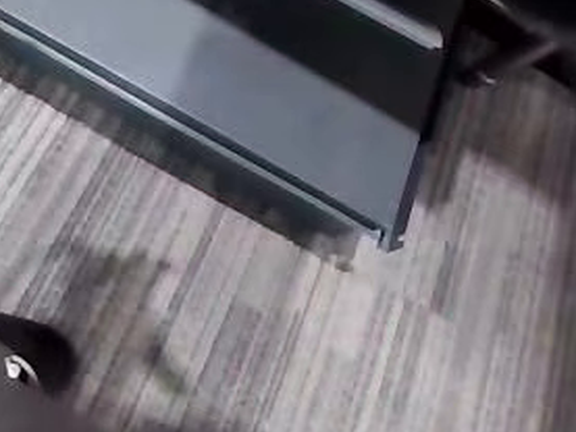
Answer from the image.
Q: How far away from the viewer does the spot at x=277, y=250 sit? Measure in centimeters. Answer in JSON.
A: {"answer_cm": 65.1}
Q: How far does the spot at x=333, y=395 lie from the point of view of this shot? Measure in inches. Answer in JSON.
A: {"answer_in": 25.5}
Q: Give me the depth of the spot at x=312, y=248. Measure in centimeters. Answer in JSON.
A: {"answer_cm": 66.6}
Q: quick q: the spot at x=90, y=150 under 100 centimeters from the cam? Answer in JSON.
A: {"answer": true}
